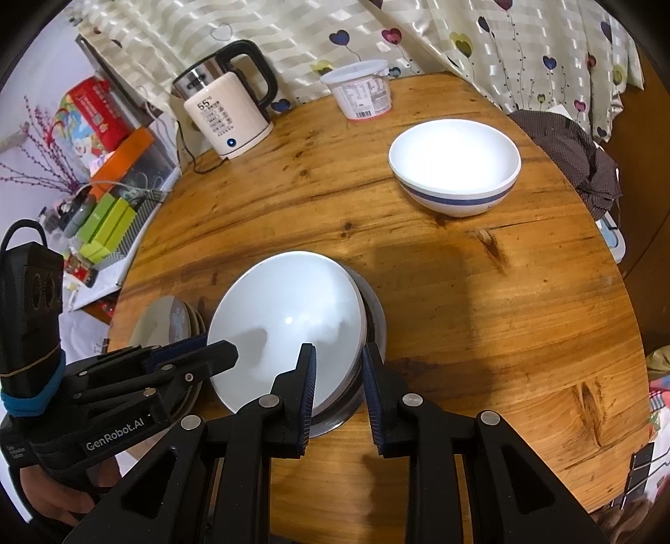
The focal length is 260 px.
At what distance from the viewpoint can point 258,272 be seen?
0.18 metres

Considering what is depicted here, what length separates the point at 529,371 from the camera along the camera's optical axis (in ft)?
0.42

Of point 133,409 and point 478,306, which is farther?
point 478,306

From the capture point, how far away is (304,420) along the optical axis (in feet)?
0.24

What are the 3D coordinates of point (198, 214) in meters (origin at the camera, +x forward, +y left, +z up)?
(0.405, 0.245, 0.126)

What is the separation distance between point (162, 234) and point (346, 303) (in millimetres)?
476

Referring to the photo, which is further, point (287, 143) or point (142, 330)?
point (287, 143)

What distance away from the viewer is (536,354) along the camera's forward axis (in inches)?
5.20

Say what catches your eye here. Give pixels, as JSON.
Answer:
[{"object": "blue band", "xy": [457, 201]}]

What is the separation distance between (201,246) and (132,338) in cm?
16.9

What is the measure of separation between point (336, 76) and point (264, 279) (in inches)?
14.16

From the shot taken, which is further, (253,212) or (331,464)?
(253,212)

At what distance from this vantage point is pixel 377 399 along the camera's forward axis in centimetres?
8.1

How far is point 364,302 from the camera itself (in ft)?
0.51

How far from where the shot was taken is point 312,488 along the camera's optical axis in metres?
0.14

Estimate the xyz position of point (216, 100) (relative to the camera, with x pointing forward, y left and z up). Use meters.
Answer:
(0.367, 0.229, 0.359)

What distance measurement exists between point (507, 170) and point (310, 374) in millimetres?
209

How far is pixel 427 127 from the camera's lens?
198 mm
